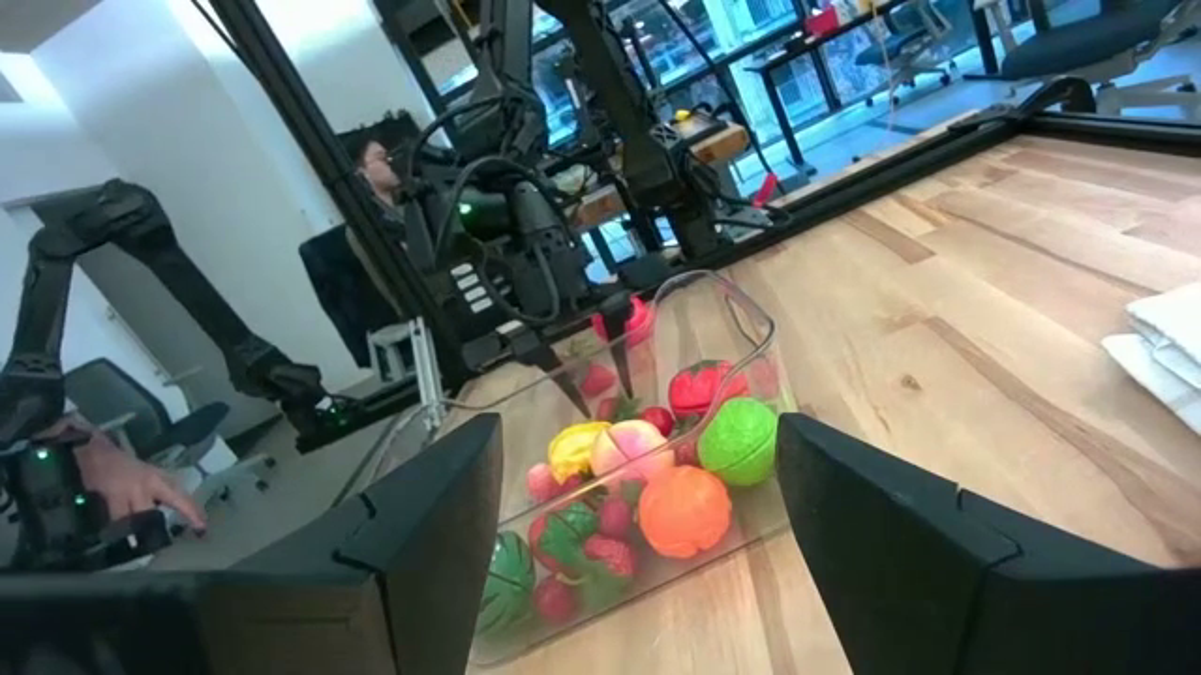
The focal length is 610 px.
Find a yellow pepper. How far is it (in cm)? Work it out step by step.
Position in the image: (569, 452)
Edges: (557, 481), (586, 422)
Apparent size = sqrt((586 - 557)^2 + (481 - 422)^2) = 66 px
Actual size ≈ 4.0 cm
Distance = focal length * actual size / apparent size = 610 * 4.0 / 66 = 37.0 cm
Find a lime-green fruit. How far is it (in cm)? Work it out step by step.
Position in the image: (740, 434)
Edges: (737, 398), (737, 484)
Apparent size = 484 - 398 = 86 px
Actual size ≈ 4.4 cm
Distance = focal length * actual size / apparent size = 610 * 4.4 / 86 = 31.2 cm
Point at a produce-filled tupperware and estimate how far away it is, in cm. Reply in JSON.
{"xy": [640, 494], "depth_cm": 30.6}
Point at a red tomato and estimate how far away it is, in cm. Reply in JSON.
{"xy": [695, 385], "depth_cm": 37.9}
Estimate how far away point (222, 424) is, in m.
4.339
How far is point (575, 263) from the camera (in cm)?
47.7
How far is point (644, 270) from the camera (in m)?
0.505
